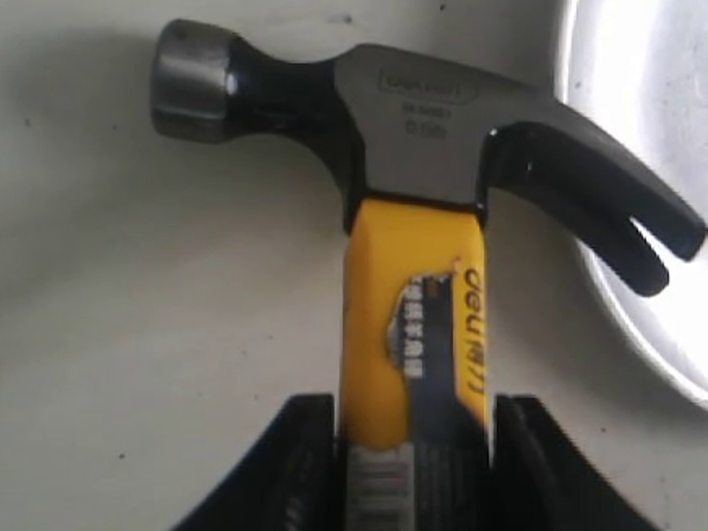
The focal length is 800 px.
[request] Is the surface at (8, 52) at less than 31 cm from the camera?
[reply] Yes.
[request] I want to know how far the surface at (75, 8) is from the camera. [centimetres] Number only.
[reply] 16.7
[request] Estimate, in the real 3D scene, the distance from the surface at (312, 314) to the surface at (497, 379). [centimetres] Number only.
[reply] 5.3
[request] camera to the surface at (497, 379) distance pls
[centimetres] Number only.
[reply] 20.7
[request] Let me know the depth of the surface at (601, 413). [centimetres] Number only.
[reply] 21.6
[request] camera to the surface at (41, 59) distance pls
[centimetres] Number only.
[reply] 16.8
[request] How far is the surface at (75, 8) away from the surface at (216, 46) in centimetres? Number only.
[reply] 4.5
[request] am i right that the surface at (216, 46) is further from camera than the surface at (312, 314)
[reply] No.
